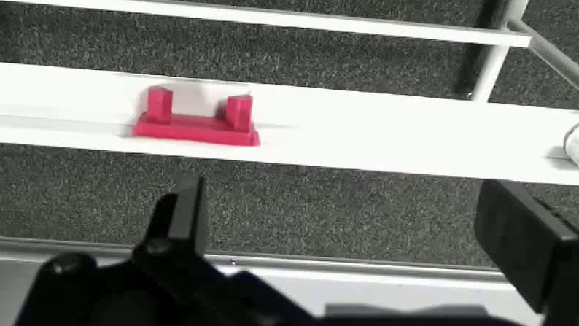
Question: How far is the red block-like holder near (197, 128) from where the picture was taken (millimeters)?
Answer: 562

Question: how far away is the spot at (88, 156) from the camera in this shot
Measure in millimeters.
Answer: 1449

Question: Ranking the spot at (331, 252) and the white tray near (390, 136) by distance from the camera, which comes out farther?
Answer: spot at (331, 252)

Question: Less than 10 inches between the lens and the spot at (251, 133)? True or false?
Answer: False.

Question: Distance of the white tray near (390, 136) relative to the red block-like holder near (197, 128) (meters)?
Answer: 0.252

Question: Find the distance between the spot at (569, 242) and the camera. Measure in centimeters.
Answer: 12.5

